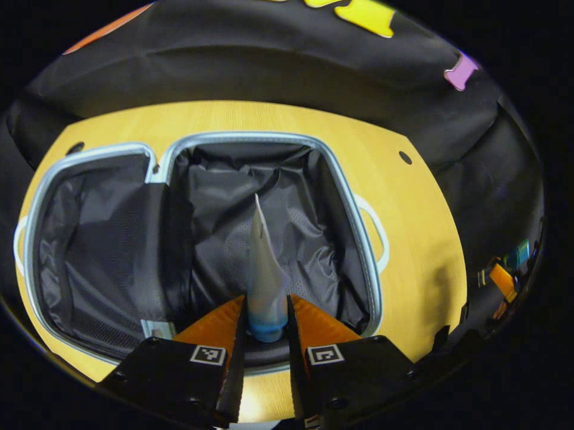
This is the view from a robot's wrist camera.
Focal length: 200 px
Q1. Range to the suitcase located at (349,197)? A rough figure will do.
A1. roughly 0.23 m

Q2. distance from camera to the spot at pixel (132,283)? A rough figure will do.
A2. roughly 0.13 m

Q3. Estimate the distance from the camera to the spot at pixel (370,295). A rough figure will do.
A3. roughly 0.18 m

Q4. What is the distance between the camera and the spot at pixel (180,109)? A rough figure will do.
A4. roughly 0.30 m

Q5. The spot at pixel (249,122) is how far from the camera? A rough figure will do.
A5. roughly 0.34 m

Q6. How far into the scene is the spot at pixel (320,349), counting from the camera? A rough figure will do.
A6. roughly 0.06 m

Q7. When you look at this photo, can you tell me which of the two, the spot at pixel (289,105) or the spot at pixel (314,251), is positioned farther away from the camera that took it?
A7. the spot at pixel (289,105)

